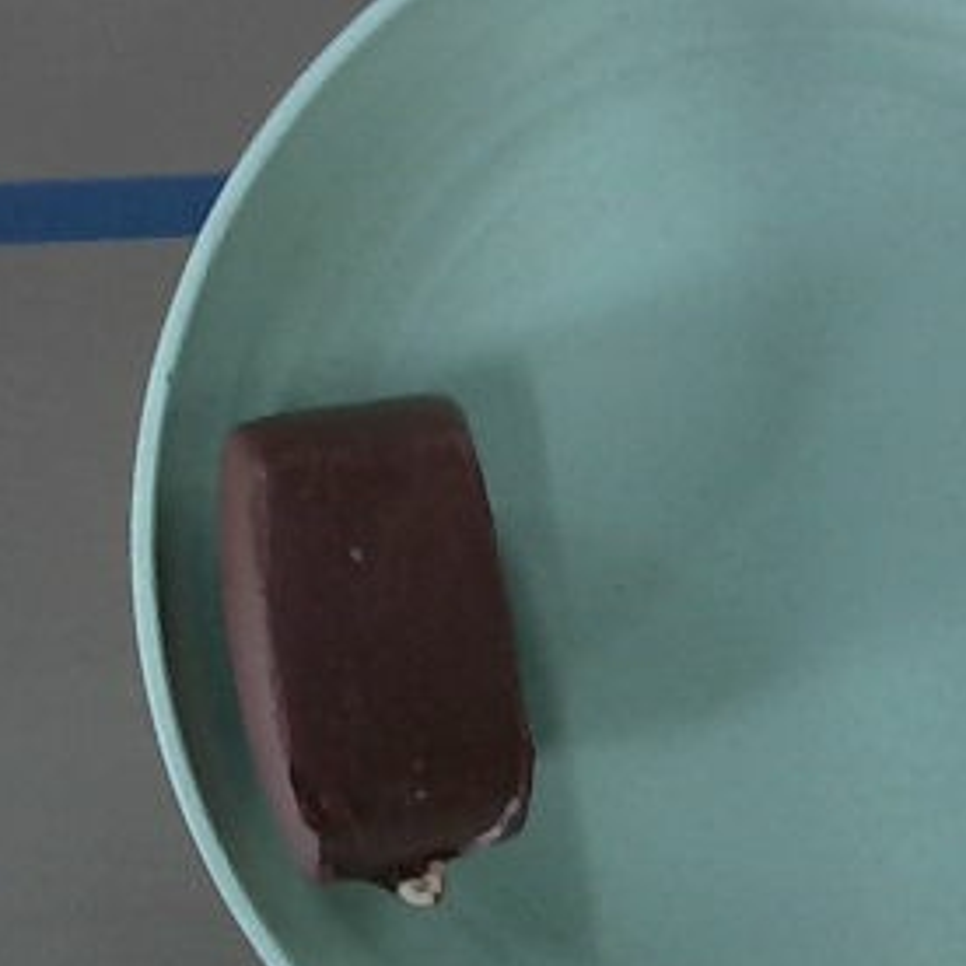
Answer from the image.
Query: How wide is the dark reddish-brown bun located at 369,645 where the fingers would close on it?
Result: about 0.037 m
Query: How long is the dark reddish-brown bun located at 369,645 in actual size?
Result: about 0.067 m
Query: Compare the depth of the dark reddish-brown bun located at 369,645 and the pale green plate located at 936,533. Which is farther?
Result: the pale green plate
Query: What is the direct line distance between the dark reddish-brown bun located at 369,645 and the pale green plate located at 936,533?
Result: about 0.095 m
